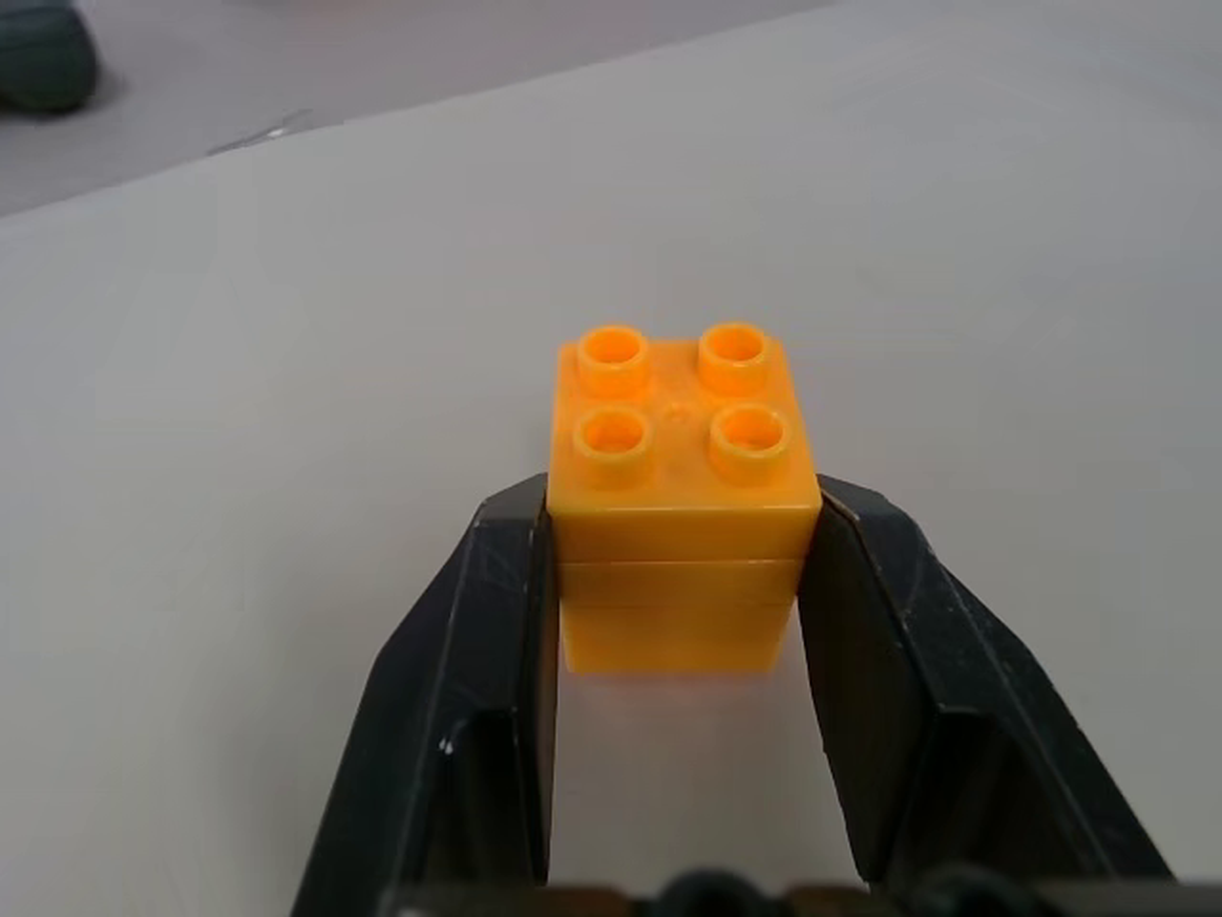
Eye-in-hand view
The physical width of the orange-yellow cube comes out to 3 cm.
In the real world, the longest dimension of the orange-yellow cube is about 4 cm.
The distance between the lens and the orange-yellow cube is 8 cm.
